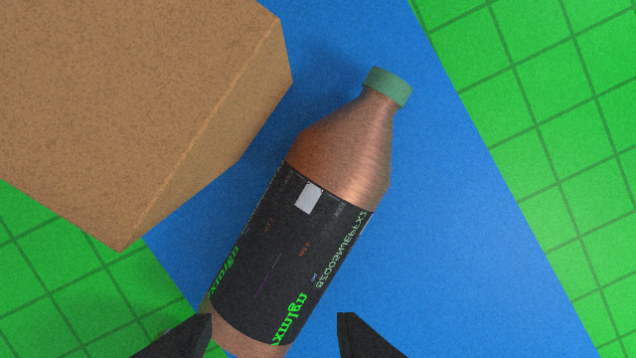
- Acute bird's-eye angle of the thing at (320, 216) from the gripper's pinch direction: 60°
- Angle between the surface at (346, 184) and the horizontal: 6°
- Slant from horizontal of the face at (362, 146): 29°
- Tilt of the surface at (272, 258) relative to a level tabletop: 19°
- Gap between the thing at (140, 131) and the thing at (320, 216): 2.3 centimetres
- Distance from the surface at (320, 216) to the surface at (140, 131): 15.4 centimetres
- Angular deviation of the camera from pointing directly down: 9°
